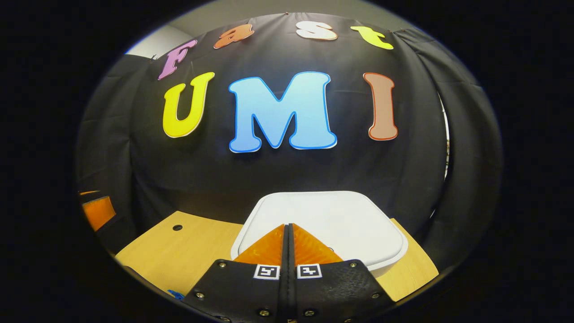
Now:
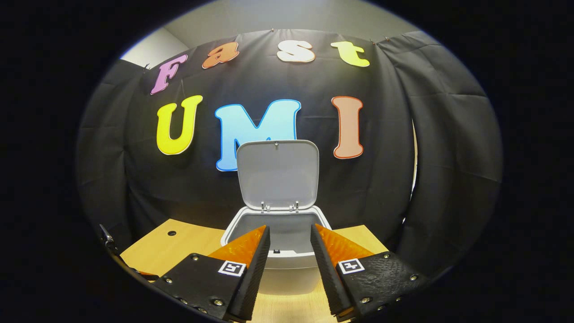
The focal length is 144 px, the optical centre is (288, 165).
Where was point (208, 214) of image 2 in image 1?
[220, 205]
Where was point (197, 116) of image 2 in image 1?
[208, 93]
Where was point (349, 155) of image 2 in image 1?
[384, 137]
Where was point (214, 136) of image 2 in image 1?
[228, 112]
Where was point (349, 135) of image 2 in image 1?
[383, 115]
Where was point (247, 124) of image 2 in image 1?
[268, 98]
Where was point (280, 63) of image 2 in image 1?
[301, 39]
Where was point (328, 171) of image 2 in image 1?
[361, 155]
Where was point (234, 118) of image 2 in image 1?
[252, 92]
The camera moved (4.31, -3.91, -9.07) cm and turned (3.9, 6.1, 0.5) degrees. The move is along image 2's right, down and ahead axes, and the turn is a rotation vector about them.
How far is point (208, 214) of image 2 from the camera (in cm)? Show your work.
In image 1: (220, 205)
Lens distortion: too large to triangulate
Depth by eye ≈ 58.8 cm
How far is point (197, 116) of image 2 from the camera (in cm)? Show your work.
In image 1: (208, 93)
Lens distortion: too large to triangulate
Depth by eye ≈ 50.1 cm
